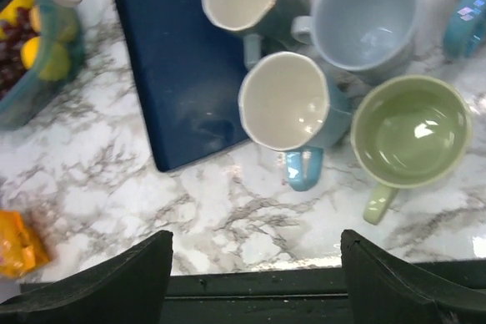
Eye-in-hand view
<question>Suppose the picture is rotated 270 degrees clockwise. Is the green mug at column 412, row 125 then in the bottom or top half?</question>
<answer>Top.</answer>
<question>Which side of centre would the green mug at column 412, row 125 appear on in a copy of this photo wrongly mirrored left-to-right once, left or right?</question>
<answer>Left.</answer>
